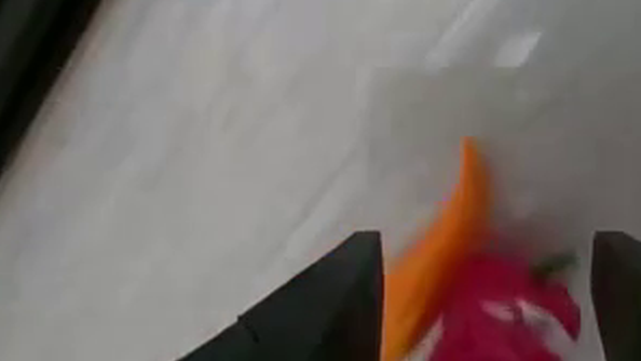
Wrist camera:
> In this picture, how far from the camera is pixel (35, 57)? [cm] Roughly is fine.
17
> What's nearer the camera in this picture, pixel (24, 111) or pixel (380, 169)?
pixel (380, 169)
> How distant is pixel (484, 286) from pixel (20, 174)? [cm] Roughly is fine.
12
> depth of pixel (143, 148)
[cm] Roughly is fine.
17
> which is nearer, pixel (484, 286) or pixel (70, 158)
pixel (484, 286)
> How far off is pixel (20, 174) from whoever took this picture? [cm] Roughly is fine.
18
